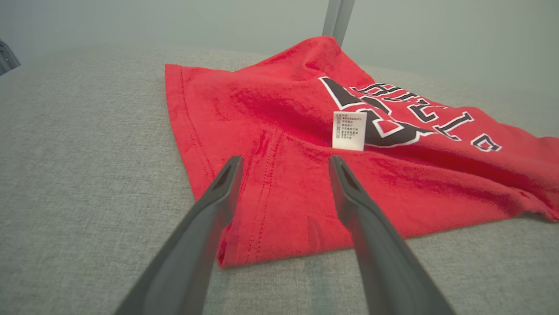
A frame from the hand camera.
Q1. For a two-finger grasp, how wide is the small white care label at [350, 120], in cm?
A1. 2.5

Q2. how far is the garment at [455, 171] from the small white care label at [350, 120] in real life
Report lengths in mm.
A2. 94

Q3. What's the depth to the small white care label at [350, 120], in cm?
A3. 17.2

